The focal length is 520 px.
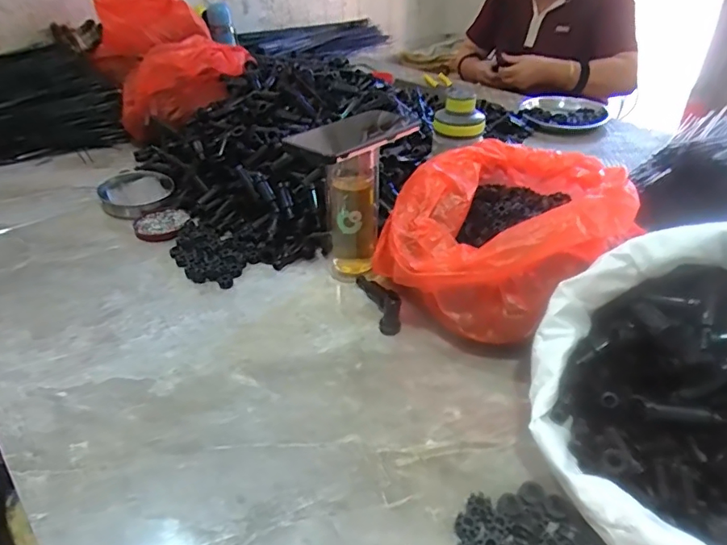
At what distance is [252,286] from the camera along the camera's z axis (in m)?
0.667

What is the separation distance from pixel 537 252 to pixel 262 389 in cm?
29.8

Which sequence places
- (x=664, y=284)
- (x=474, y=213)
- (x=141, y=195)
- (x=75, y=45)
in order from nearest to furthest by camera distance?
(x=664, y=284)
(x=474, y=213)
(x=141, y=195)
(x=75, y=45)

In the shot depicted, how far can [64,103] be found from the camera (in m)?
1.086

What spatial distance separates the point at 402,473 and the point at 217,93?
0.836 meters

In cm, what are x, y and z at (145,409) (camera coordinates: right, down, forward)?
(-21.1, 13.3, 50.6)

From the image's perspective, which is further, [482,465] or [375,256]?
[375,256]

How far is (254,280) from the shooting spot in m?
0.677

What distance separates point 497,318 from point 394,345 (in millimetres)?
117

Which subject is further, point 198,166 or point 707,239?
point 198,166

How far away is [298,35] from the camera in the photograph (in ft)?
5.175

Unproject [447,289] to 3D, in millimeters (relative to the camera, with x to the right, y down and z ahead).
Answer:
(88, 18, 547)

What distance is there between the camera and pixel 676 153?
745 mm

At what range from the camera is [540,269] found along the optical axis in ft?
1.687

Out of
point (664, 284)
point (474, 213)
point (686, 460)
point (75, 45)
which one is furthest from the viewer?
point (75, 45)

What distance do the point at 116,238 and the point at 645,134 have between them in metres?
1.001

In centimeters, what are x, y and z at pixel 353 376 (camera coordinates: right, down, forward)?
(-1.0, 10.7, 53.6)

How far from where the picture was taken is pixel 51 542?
399mm

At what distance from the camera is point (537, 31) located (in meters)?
1.423

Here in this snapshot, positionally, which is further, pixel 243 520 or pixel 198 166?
pixel 198 166

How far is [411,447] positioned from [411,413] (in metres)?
0.039

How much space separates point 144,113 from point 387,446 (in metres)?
0.836

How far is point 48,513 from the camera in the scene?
418mm
